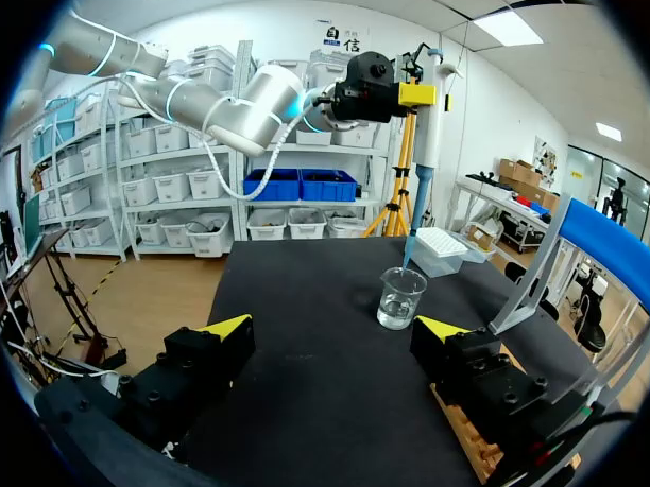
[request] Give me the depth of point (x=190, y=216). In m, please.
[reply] Point (x=190, y=216) sits about 1.793 m away.
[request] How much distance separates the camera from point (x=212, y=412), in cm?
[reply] It's roughly 17.9 cm from the lens.
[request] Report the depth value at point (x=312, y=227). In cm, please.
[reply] Looks like 177.3 cm.
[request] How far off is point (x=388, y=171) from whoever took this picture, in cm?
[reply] Somewhere near 165.6 cm.
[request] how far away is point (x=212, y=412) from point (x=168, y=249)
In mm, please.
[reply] My estimate is 1984 mm.
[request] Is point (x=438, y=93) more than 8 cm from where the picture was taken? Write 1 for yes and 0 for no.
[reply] 1
